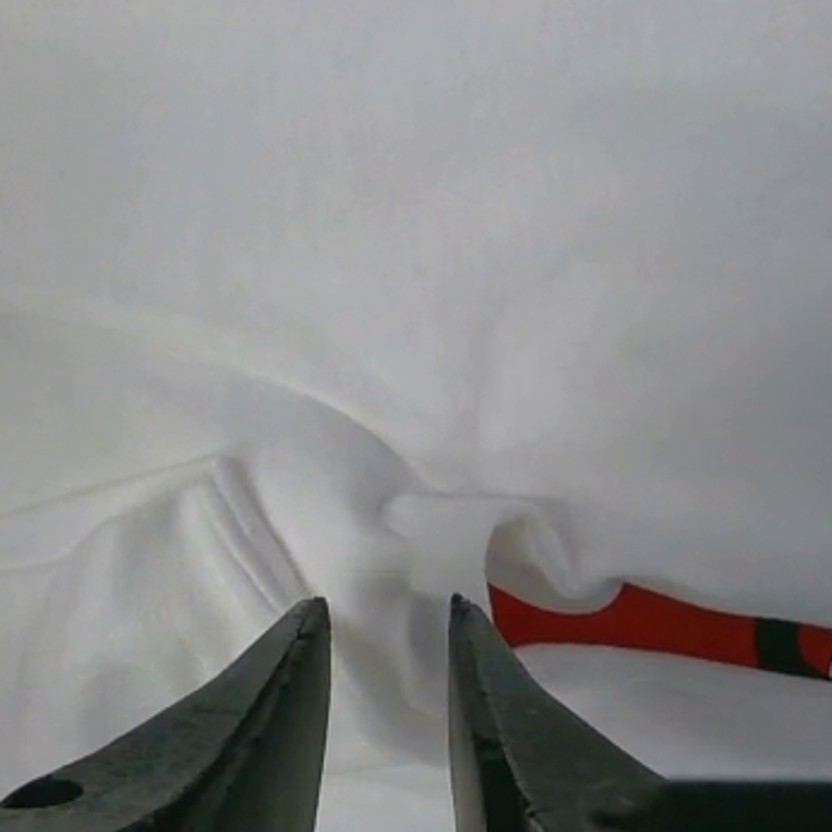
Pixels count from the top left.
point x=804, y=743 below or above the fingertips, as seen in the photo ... below
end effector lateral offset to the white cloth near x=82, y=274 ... left by 6.5 cm
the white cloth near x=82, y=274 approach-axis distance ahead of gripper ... 7.9 cm
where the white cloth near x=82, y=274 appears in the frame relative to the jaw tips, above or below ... above
